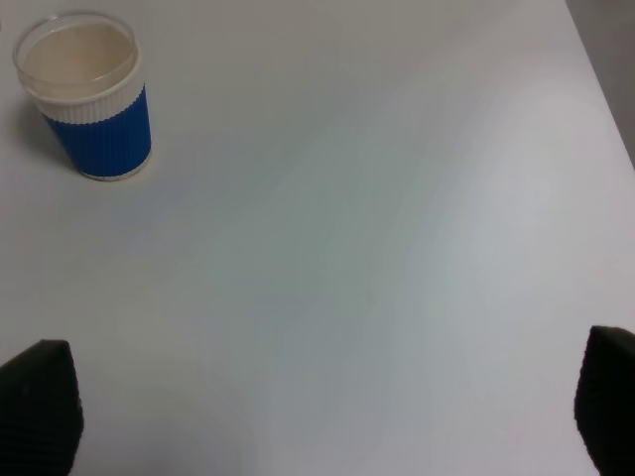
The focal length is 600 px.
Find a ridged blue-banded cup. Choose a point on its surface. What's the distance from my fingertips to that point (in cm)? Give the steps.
Where the fingertips would meet: pixel (338, 395), depth: about 12.0 cm
Ridged blue-banded cup: pixel (77, 59), depth: about 38.4 cm
Ahead = object depth - fingertip depth = 38.4 - 12.0 = 26.4 cm
Right of the fingertips: about -15.6 cm
Down from the fingertips: about -14.7 cm
Total distance = sqrt(ahead^2 + right^2 + down^2) = sqrt(26.4^2 + (-15.6)^2 + (-14.7)^2) = 34.0 cm
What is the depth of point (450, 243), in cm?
41.5
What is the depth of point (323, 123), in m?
0.480
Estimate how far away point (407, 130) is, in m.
0.479
